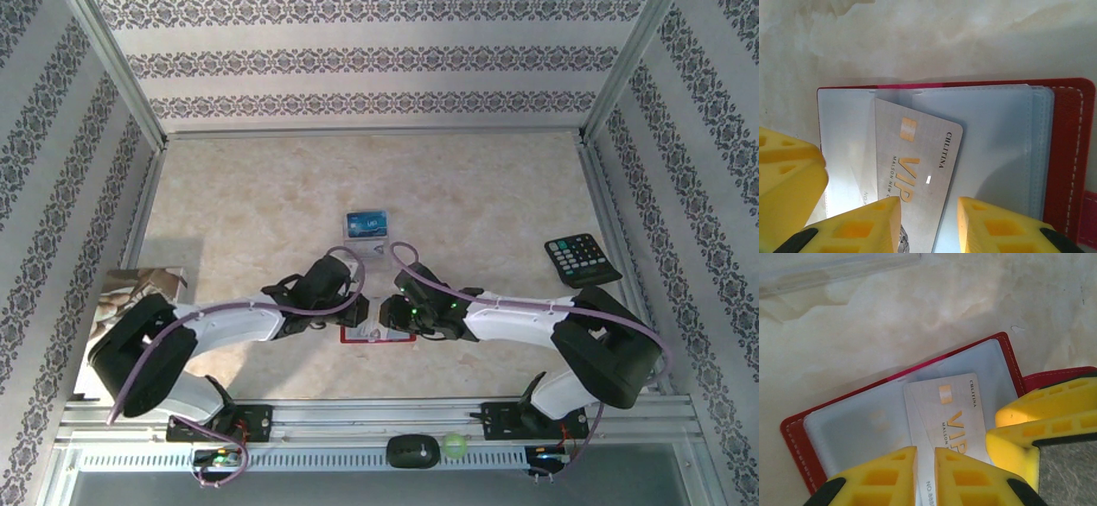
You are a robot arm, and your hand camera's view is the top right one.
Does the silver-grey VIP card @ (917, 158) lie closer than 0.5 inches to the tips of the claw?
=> no
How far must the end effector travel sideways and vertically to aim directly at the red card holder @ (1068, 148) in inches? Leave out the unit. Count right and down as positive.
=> [2, -1]
